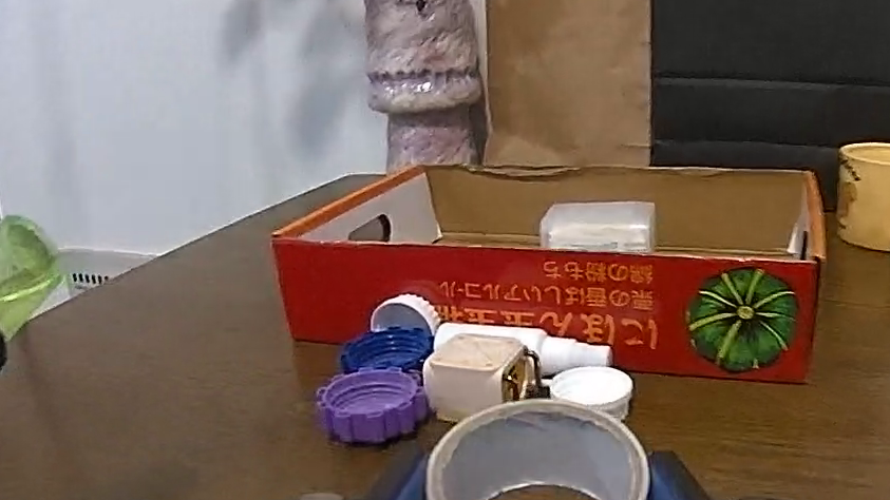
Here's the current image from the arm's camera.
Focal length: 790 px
In the camera image, which way should you move to go from the tape roll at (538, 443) toward the purple lid, left or right? Answer: left
Looking at a see-through print of this image from behind, is the purple lid to the left or right of the tape roll? Answer: right
Does reaching the tape roll with the camera take a longer move than reaching the purple lid? Answer: no
If the arm drove the camera straight at either of the purple lid or the tape roll at the same speed, which would leave less time to stop before impact? Answer: the tape roll
